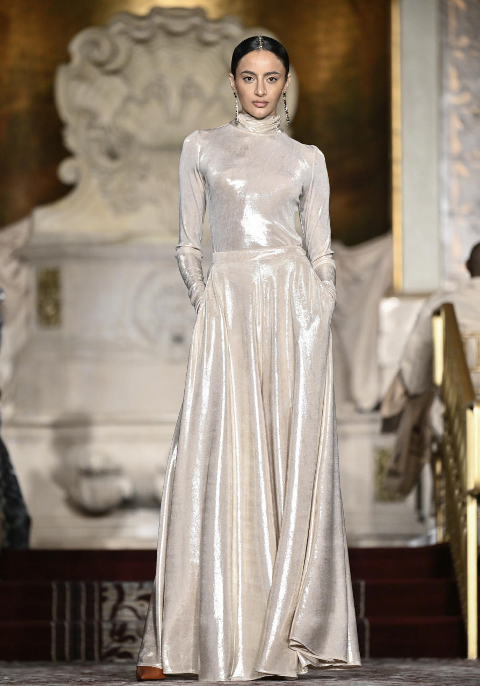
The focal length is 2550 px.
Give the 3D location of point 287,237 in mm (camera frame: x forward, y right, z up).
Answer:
(7683, 143, 318)

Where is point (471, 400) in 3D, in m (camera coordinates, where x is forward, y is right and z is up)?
(10.26, 0.93, -0.23)

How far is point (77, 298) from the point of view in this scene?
18.4 metres

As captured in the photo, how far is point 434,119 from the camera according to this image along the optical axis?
17837mm

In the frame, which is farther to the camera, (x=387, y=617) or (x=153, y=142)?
(x=153, y=142)

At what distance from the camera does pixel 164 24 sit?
18918mm

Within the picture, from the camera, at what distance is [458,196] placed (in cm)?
1774

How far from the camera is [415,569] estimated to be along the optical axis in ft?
38.6

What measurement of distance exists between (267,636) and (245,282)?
3.65ft

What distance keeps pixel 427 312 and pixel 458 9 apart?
224 inches

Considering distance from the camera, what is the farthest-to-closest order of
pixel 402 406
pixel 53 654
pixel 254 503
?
pixel 402 406
pixel 53 654
pixel 254 503

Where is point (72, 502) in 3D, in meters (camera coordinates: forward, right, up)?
(18.02, -1.19, -1.13)

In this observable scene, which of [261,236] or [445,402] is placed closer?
[261,236]

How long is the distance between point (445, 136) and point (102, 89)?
2.72 meters

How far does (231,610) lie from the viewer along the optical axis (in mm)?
7287

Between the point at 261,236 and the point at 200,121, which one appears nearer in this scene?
the point at 261,236

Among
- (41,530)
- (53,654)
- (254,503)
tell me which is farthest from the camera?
(41,530)

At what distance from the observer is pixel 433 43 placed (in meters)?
17.9

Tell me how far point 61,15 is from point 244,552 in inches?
516

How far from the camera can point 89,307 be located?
18.4 meters

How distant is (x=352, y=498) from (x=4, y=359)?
3006 mm

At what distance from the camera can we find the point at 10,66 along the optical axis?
66.0 ft

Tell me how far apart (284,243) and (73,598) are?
3700 millimetres
